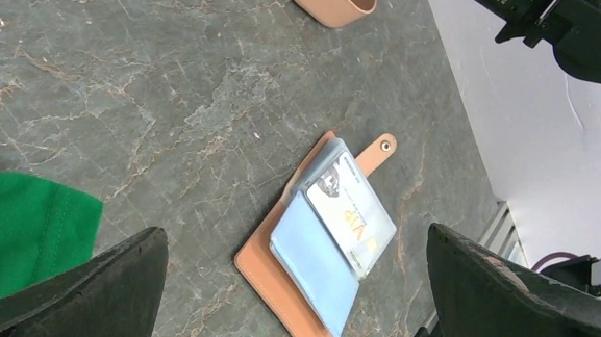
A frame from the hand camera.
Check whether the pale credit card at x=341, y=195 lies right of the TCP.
Yes.
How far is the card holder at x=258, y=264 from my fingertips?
5.7 inches.
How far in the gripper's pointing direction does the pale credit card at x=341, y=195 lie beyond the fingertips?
5.1 inches.
